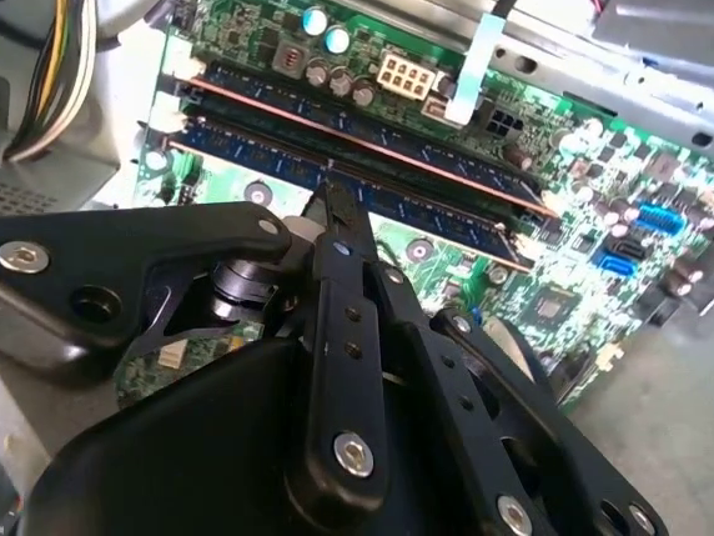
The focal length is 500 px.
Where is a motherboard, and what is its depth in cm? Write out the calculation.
Position in the image: (549, 218)
Opposite edges: (164, 61), (704, 311)
Apparent size = √((704 − 164)² + (311 − 61)²) = 595 px
True size ≈ 24.8 cm
Distance from the camera = focal length × true size / apparent size = 500 × 24.8 / 595 = 20.8 cm
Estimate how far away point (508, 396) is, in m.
0.100
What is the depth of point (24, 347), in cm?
6.4
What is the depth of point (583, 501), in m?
0.077
